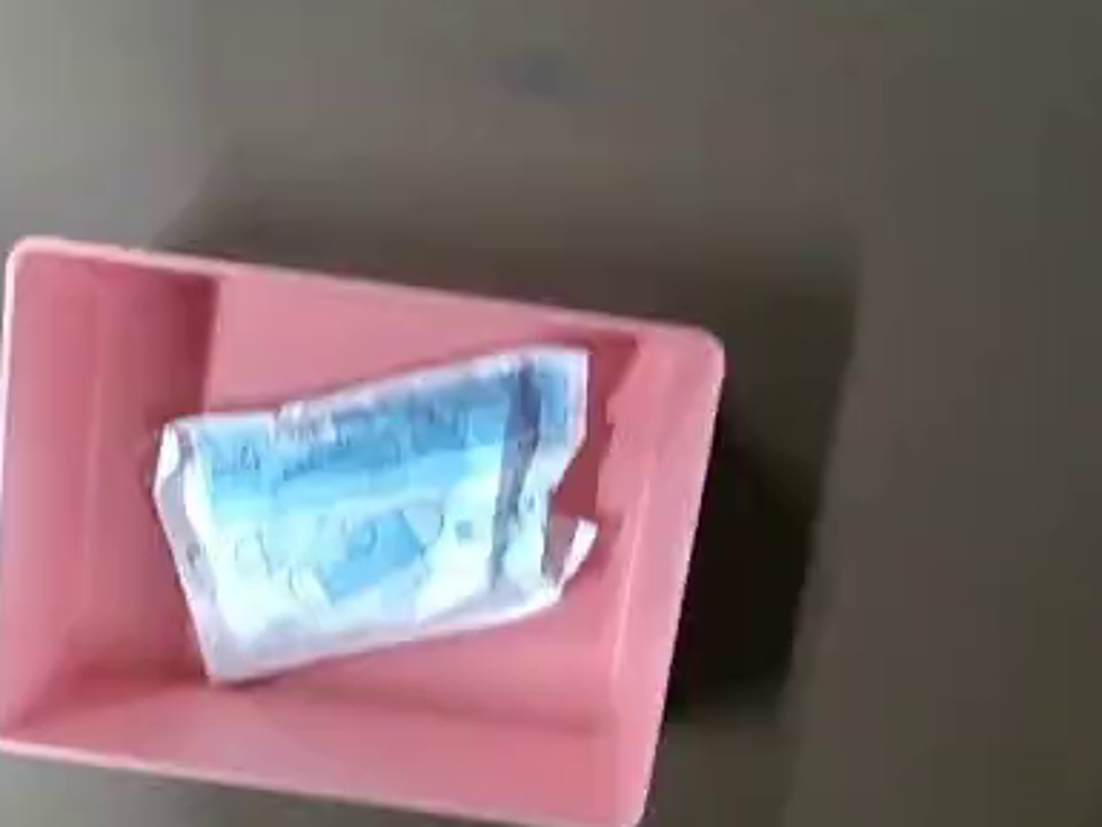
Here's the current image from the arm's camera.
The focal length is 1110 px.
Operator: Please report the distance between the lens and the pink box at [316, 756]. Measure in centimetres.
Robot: About 55.9 cm.
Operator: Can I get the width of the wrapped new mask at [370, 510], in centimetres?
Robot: About 13.8 cm.
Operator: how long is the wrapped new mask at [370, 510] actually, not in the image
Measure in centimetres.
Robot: About 21.3 cm.
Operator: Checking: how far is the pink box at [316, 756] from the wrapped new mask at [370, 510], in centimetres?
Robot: About 12.8 cm.
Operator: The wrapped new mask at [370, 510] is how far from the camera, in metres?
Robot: About 0.578 m.
